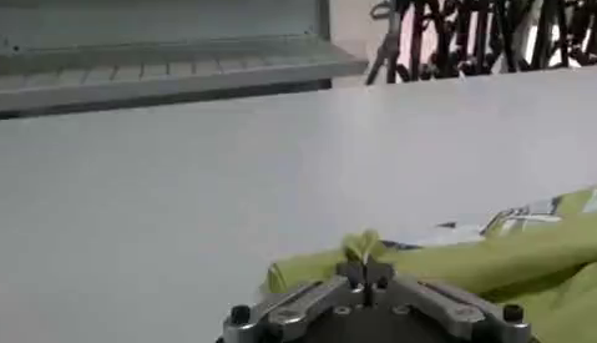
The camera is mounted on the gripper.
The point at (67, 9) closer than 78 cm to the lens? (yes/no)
no
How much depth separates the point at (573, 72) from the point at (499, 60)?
77.2 cm
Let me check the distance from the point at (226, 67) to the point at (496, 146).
72.4 cm
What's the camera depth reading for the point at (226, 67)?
99.5 cm
